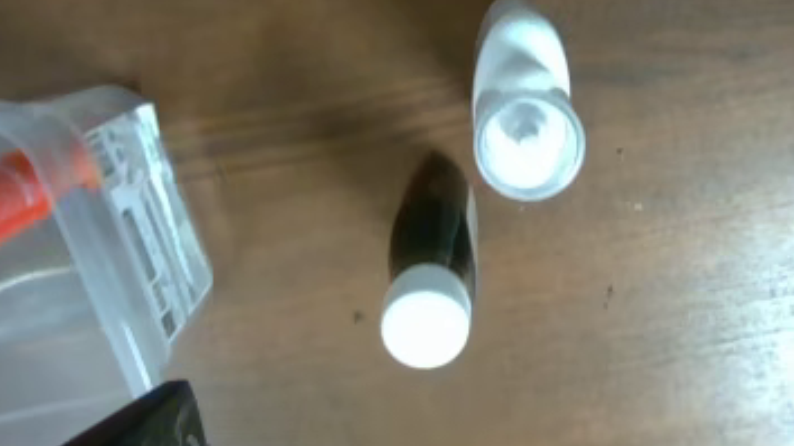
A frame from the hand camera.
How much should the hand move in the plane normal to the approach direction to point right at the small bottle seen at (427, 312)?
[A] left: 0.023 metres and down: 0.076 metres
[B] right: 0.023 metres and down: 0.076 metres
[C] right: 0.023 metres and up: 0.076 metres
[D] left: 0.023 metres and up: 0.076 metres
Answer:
[A]
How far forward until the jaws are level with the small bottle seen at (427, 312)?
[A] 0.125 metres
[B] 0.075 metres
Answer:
[A]
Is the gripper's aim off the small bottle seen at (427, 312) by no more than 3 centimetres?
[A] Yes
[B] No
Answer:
[B]
